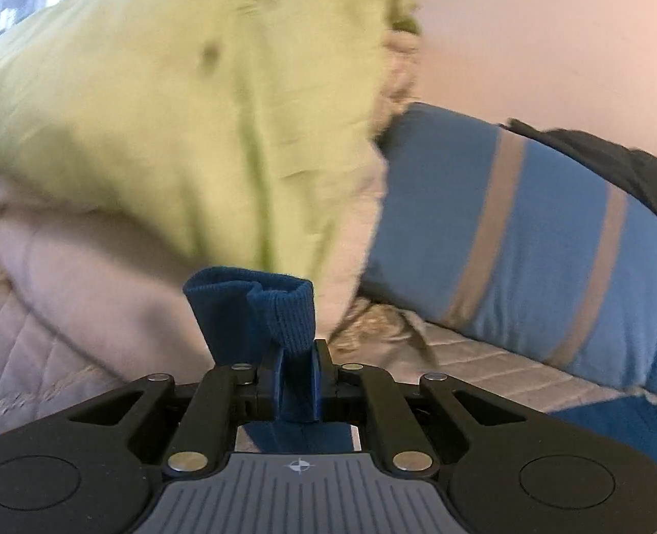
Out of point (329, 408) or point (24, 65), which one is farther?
point (24, 65)

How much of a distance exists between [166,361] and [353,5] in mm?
342

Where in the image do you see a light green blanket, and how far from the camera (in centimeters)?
[179,89], 19.5 centimeters

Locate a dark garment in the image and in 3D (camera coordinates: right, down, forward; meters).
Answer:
(609, 161), at (0.484, -0.175, 0.497)

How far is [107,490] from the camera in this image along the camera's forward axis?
0.047 m

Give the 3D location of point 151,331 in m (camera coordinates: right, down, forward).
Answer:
(-0.137, 0.051, 0.270)

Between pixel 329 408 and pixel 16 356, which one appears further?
pixel 16 356

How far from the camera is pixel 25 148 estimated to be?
0.581 feet

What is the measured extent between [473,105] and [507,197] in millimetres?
424

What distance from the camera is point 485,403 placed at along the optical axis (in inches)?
3.19

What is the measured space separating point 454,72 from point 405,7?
306 mm

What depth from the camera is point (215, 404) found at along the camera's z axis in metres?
0.078

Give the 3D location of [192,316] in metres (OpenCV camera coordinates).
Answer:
(-0.101, 0.037, 0.268)

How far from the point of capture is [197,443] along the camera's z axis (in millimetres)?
64

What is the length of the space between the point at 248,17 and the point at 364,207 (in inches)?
11.80

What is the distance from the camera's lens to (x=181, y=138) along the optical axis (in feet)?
0.630

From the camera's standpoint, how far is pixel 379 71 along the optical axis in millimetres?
286

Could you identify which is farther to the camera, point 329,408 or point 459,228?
point 459,228

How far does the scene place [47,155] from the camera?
0.177 meters
